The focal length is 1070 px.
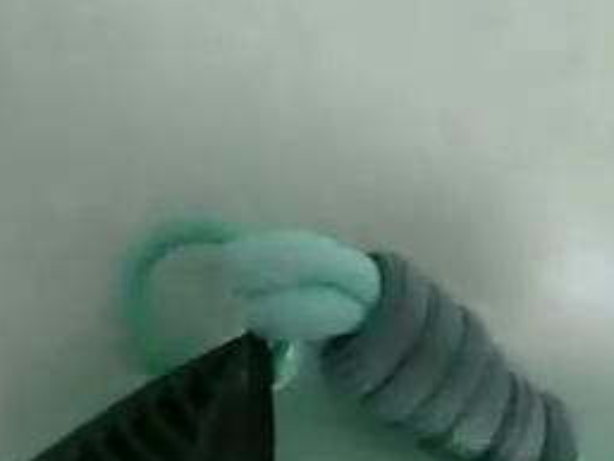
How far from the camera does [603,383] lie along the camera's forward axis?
162 millimetres

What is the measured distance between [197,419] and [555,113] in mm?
71

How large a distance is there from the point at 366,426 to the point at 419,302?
2.5 cm

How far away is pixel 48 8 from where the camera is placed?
133 millimetres

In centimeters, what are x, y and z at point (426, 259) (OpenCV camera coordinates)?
(1.7, 0.4, 15.2)

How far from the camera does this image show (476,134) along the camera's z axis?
15.1cm

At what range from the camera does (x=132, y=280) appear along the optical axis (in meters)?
0.143

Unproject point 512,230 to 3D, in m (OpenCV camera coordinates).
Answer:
(0.029, 0.000, 0.154)

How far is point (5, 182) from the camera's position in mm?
137

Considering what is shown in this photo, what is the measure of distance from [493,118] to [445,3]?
18 millimetres

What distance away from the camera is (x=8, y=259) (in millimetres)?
138

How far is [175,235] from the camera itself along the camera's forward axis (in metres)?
0.143

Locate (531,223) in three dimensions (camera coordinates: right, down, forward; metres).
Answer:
(0.032, -0.001, 0.155)

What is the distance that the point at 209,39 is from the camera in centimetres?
13.9

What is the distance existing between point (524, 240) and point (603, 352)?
0.87 inches

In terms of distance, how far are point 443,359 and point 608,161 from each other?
4.2 centimetres

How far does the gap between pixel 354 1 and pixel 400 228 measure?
0.104ft

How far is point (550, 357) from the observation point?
0.523ft
